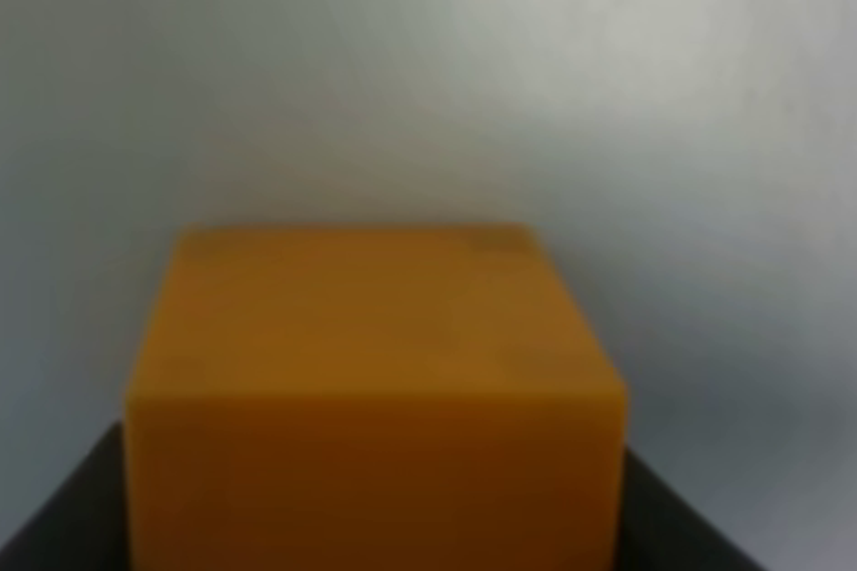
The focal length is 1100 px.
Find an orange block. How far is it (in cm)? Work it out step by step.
Pixel: (377, 428)
Edge pixels: (126, 427), (625, 427)
Size in the image = 625 - 126 = 499 px
True size ~ 4.0 cm
Depth = focal length * true size / size in the image = 1100 * 4.0 / 499 = 8.8 cm
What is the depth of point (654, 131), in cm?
12.2
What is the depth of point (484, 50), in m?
0.12
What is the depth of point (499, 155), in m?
0.12
